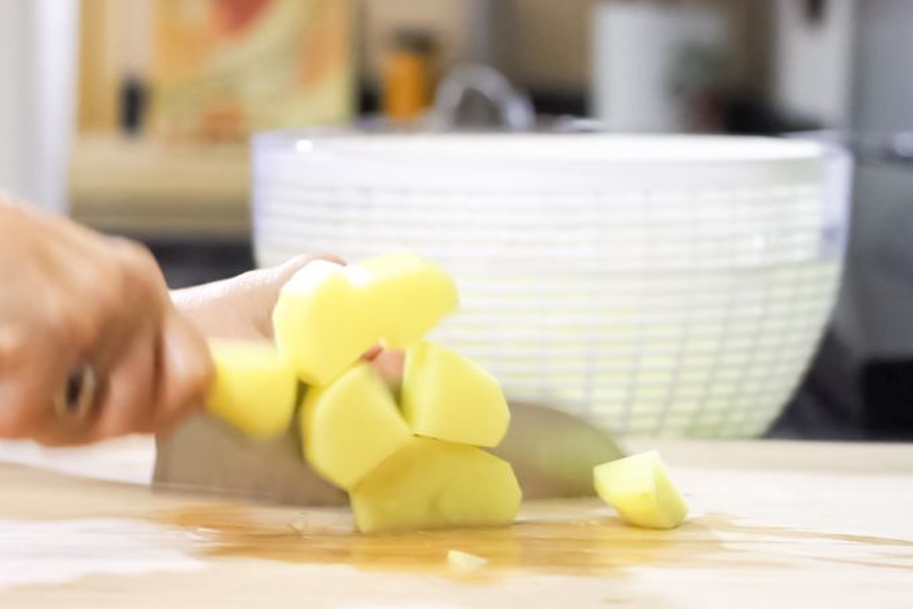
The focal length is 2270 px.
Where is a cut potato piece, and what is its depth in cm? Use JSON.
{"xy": [358, 310], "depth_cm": 80.5}
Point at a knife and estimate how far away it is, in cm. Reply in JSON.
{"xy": [294, 482], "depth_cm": 87.9}
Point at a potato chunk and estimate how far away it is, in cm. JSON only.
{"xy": [436, 490], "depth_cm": 84.4}
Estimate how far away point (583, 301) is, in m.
0.98
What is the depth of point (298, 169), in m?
1.03
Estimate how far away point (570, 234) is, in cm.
98.8
